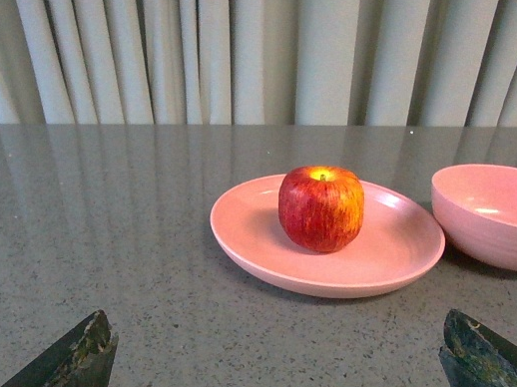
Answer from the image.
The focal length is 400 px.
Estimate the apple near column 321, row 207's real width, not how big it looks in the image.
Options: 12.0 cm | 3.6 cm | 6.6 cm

6.6 cm

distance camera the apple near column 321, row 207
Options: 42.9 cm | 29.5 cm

29.5 cm

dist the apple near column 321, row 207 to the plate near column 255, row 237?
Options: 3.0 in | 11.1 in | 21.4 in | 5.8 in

3.0 in

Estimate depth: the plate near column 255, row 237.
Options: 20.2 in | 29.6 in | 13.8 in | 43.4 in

13.8 in

